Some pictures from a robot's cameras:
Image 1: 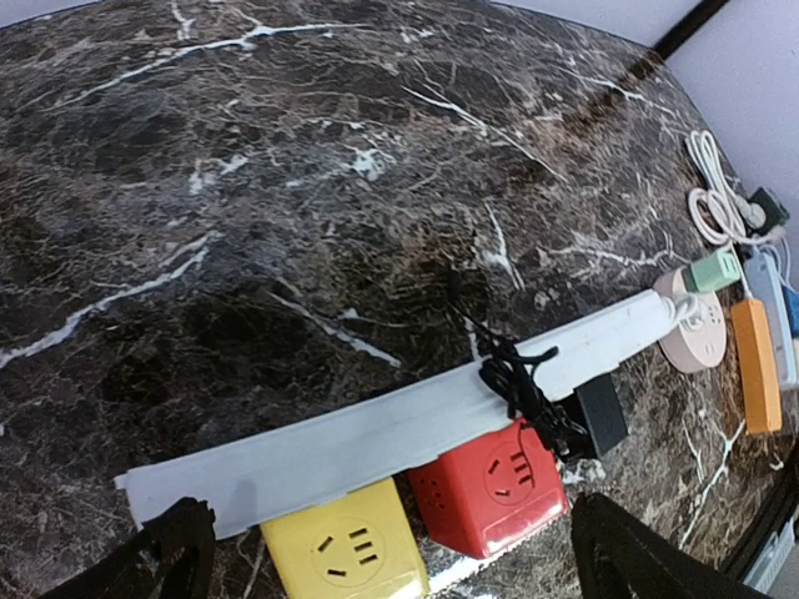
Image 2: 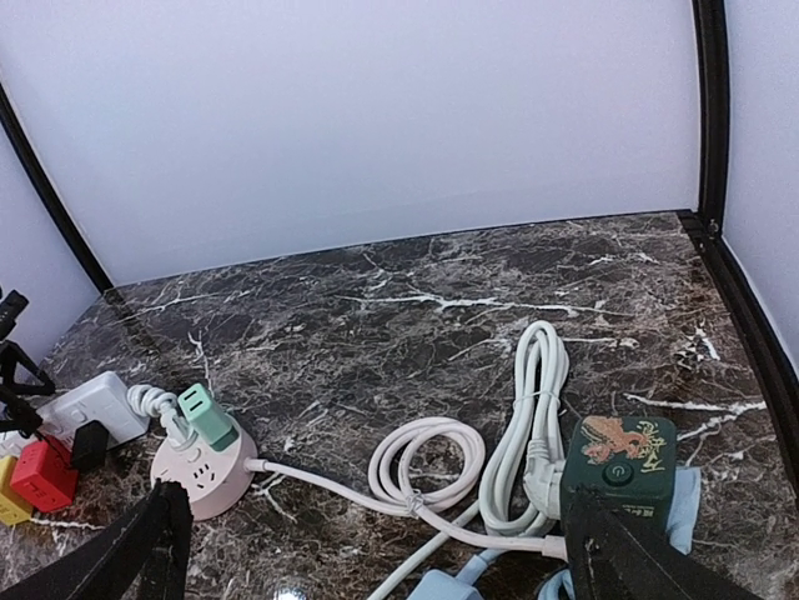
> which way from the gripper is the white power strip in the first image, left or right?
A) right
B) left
B) left
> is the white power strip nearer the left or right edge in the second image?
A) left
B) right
A) left
